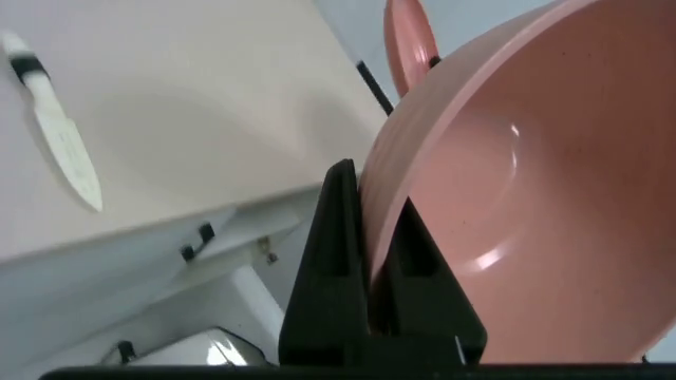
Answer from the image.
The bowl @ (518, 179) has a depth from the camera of 0.163 m.
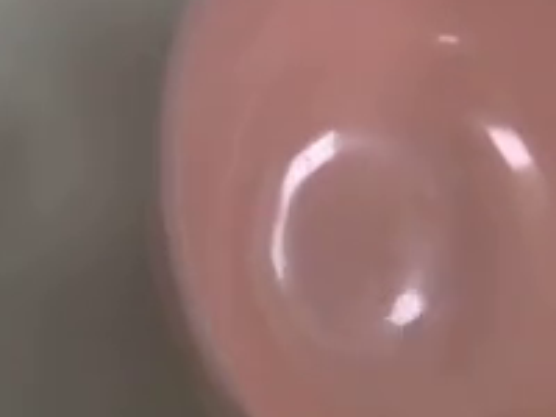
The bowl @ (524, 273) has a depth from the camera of 0.231 m.
